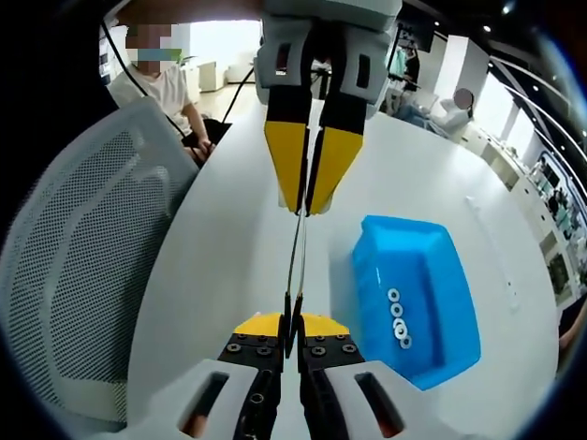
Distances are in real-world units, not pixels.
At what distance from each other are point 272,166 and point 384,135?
36.4 cm

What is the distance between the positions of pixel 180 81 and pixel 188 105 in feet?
0.428

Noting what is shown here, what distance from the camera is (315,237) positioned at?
0.745ft

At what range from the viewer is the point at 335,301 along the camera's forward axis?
0.585ft

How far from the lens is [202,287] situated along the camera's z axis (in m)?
0.172

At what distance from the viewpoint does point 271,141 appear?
9.1 centimetres

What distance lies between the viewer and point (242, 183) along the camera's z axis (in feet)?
0.911

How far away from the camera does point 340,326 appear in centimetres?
8.6

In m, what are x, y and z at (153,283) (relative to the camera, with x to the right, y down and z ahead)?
(-0.149, 0.066, 0.164)

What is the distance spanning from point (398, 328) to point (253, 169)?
28.9 centimetres

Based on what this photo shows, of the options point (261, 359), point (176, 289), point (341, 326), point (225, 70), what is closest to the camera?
point (261, 359)

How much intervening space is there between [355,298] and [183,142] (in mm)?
828

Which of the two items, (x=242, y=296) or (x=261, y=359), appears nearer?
(x=261, y=359)

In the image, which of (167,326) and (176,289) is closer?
(167,326)

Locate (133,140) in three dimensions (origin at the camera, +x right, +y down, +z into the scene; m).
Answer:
(-0.213, -0.107, 0.184)

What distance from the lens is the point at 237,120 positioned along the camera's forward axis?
435mm

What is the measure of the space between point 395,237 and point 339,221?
0.075 metres

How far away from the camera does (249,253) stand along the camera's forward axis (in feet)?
0.672

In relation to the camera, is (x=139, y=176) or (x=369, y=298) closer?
(x=369, y=298)

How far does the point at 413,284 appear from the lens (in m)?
0.193

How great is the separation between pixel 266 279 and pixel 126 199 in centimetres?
19.6

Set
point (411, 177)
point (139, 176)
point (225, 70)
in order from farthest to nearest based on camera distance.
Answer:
point (225, 70), point (411, 177), point (139, 176)

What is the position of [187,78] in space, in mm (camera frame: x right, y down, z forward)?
(-1568, -2128, 2068)
